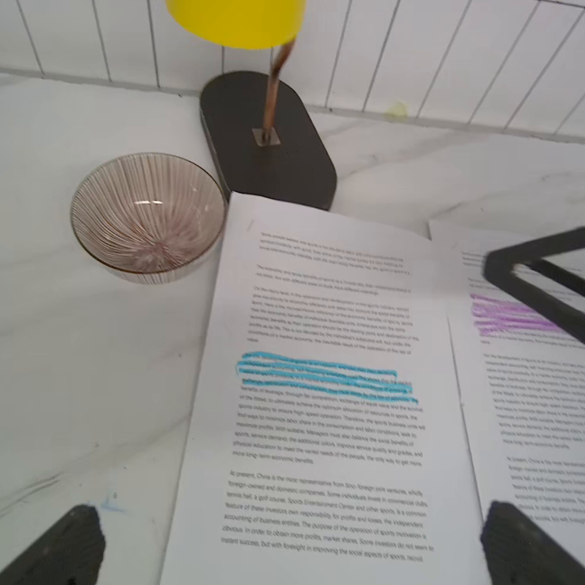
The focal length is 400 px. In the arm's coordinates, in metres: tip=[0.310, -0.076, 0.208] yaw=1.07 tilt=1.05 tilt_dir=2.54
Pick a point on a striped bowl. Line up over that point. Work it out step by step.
Striped bowl: pixel (148, 207)
Spot straight below the gripper: (228, 550)
Error right in the image: about -0.088 m
Error up in the image: about 0.237 m
Image right, in the arm's axes = (cos(yaw), sin(yaw)) = (cos(1.07), sin(1.07)) = (0.480, 0.877)
Image up, in the arm's axes = (-sin(yaw), cos(yaw)) = (-0.877, 0.480)
Move = error right * image right + error up * image up = -0.088 * (0.480, 0.877) + 0.237 * (-0.877, 0.480) = (-0.250, 0.037) m
New position = tip + move = (0.310, -0.076) + (-0.250, 0.037) = (0.060, -0.039) m
Length of the move = sqrt((-0.250)^2 + 0.037^2) = 0.253 m
Already lined up (within 0.02 m)? 0.253 >= 0.02, so no
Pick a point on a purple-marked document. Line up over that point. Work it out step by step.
Purple-marked document: pixel (576, 437)
Spot straight below the gripper: (228, 550)
Error right in the image: about 0.284 m
Error up in the image: about 0.077 m
Image right, in the arm's axes = (cos(yaw), sin(yaw)) = (cos(1.07), sin(1.07)) = (0.480, 0.877)
Image up, in the arm's axes = (-sin(yaw), cos(yaw)) = (-0.877, 0.480)
Move = error right * image right + error up * image up = 0.284 * (0.480, 0.877) + 0.077 * (-0.877, 0.480) = (0.069, 0.286) m
New position = tip + move = (0.310, -0.076) + (0.069, 0.286) = (0.379, 0.210) m
Length of the move = sqrt(0.069^2 + 0.286^2) = 0.294 m
Already lined up (within 0.02 m)? 0.294 >= 0.02, so no
